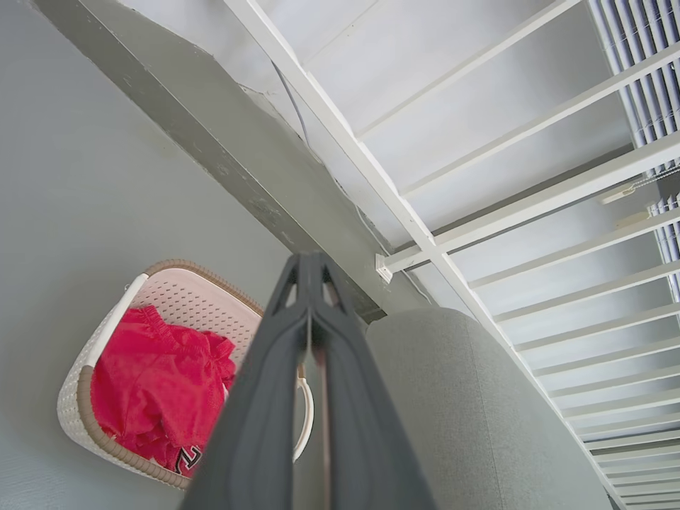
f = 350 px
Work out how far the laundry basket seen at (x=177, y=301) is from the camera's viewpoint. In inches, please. 18.3 inches
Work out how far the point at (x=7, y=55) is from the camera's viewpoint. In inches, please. 16.9 inches
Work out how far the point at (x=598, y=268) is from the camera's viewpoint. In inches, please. 44.0 inches
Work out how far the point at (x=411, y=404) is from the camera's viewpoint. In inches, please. 23.7 inches
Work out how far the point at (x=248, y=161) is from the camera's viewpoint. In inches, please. 28.0 inches
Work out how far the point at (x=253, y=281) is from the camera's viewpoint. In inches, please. 27.2 inches
